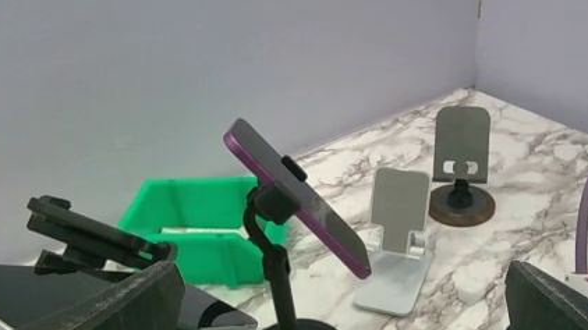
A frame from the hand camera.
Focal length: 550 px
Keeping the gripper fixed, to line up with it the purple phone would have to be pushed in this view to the right.
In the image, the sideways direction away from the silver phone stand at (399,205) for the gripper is left.
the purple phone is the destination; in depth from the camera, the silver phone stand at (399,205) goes closer
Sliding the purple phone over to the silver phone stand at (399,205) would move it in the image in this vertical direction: down.
